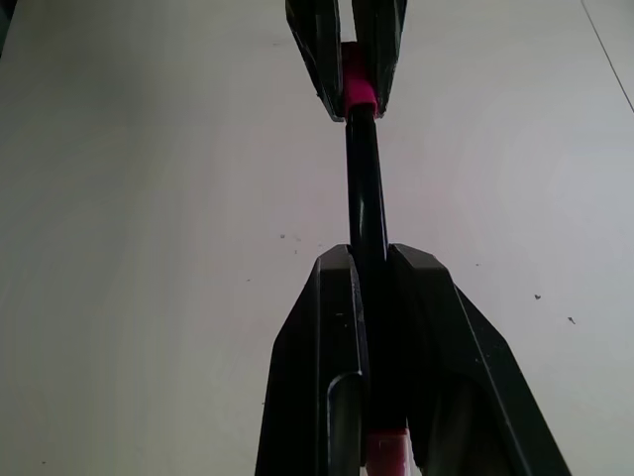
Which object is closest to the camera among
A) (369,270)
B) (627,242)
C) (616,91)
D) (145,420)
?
(369,270)

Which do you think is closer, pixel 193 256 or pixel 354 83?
pixel 354 83

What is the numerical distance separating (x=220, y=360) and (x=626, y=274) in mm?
229

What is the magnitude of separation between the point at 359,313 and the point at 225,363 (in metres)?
0.111

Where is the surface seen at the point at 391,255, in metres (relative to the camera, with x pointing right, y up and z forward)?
(0.018, -0.004, 0.090)

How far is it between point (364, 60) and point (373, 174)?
0.037 meters

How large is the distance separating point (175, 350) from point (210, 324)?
0.056ft

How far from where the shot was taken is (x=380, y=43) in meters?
0.109

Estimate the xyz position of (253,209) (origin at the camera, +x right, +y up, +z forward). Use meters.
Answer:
(-0.029, 0.014, 0.196)

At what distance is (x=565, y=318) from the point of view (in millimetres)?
201

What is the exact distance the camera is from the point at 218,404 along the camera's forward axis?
15.4 centimetres

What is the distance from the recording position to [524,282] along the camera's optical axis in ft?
0.677

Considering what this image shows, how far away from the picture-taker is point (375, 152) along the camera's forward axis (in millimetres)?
103

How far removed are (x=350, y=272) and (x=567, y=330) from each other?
0.582 feet

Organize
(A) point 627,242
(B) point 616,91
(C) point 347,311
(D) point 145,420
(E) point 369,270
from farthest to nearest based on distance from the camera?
(B) point 616,91
(A) point 627,242
(D) point 145,420
(E) point 369,270
(C) point 347,311

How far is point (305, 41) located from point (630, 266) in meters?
0.233

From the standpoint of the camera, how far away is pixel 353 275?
0.077m

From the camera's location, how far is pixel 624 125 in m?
0.281

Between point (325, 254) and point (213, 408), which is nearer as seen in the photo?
point (325, 254)

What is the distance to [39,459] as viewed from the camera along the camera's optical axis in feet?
0.447

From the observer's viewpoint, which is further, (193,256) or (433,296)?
(193,256)

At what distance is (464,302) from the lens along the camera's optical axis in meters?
0.069

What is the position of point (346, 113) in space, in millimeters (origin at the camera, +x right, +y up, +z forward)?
(10, 35, 111)
